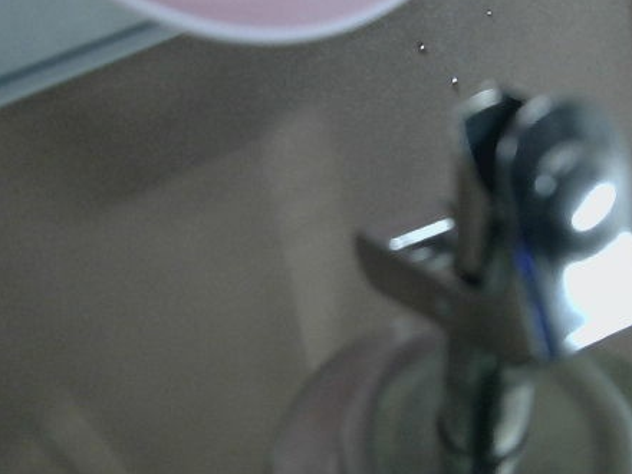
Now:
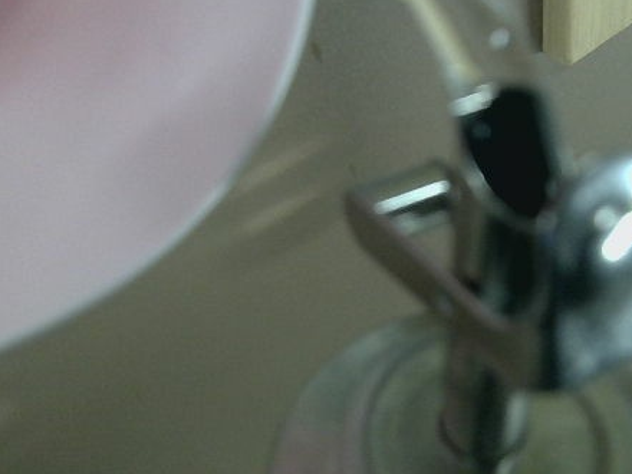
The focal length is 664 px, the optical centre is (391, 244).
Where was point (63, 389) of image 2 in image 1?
[221, 415]
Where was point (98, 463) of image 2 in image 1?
out of view
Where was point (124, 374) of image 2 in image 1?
[275, 406]
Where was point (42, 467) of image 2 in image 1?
out of view
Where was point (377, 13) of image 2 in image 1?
[507, 53]
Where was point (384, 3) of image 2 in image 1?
[513, 44]
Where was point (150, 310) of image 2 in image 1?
[303, 337]
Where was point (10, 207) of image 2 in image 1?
out of view
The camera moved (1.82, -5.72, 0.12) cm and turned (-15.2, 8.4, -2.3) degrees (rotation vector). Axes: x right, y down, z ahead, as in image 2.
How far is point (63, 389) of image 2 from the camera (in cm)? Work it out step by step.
Same point in image 1: (221, 415)
Lens distortion: small
Without the rotation = (221, 415) rotated by (15.2, -8.4, 2.3) degrees = (116, 230)
Disparity in y = 230 - 389 = -159 px
Pixels from centre = 230 - 244 = -14 px
Depth = (focal length × move down - pixels from centre × move ahead) / disparity = (664 × (-5.72) - (-14) × 0.12) / (-159) = (-3798.08 - (-1.68)) / (-159) = -3796.4 / (-159) = 23.9 cm
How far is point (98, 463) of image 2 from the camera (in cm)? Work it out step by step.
Same point in image 1: out of view, so can't triangulate
Depth ≈ 26.8 cm
